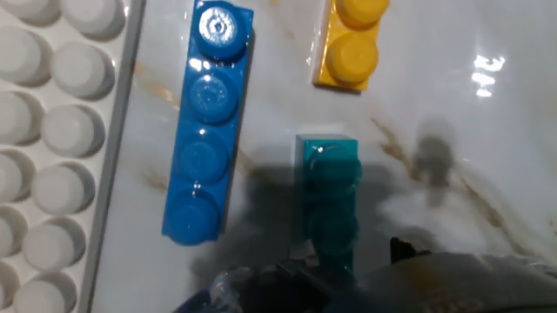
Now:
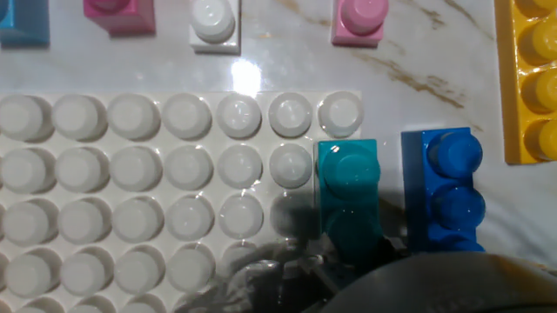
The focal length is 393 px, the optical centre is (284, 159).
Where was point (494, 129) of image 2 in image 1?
[309, 42]
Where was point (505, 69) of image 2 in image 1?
out of view
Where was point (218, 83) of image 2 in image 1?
out of view
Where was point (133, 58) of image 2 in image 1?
out of view
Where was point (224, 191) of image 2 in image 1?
out of view
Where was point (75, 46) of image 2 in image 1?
out of view
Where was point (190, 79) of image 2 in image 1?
out of view
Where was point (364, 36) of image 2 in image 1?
out of view
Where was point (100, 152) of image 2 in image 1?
out of view
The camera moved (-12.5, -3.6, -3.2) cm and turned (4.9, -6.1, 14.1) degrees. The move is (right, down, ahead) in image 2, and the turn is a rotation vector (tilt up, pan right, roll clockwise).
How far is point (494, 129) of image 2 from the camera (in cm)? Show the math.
Match in image 1: (309, 42)
Lens distortion: small
Corrected for the turn = (309, 42) rotated by (-4.9, 6.1, -14.1) degrees = (325, 69)
Disparity in x = 325 - 494 = -169 px
Pixels from centre = 325 - 284 = 41 px
Depth = (focal length · move right - pixels from centre · move ahead) / disparity = (393 · (-12.5) - 41 · (-3.2)) / (-169) = (-4912.5 - (-131.2)) / (-169) = -4781.3 / (-169) = 28.3 cm
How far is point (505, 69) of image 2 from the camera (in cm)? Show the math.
Match in image 1: out of view, so can't triangulate
Depth ≈ 27.7 cm
